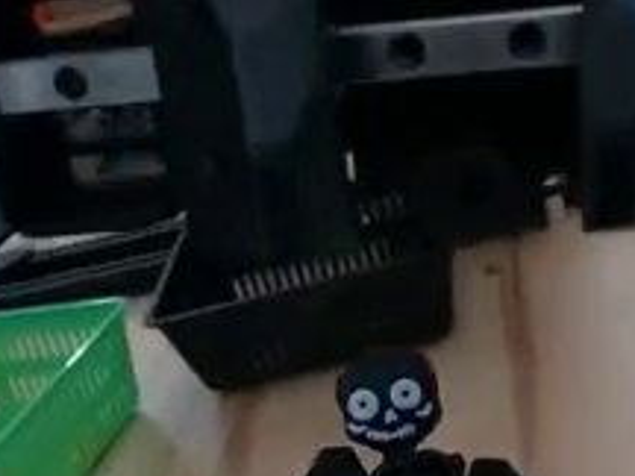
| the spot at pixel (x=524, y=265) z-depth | 51.1 centimeters |
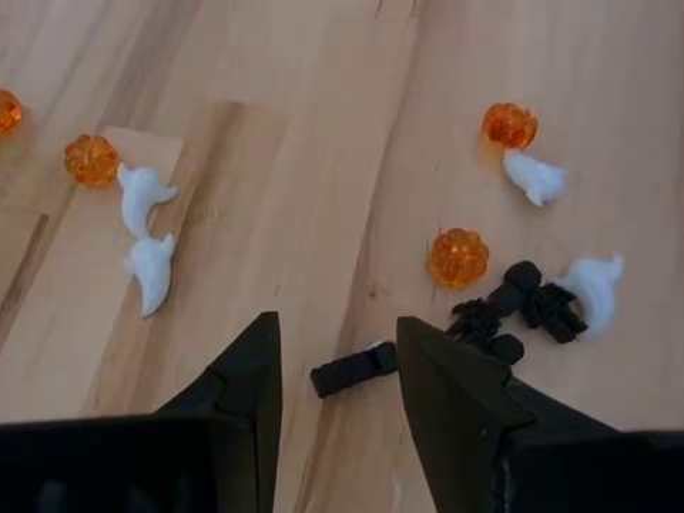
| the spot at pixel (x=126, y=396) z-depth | 17.9 centimeters |
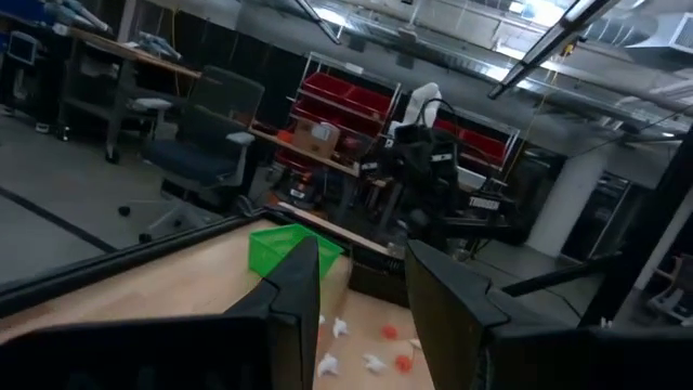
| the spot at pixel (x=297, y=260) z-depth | 8.6 centimeters |
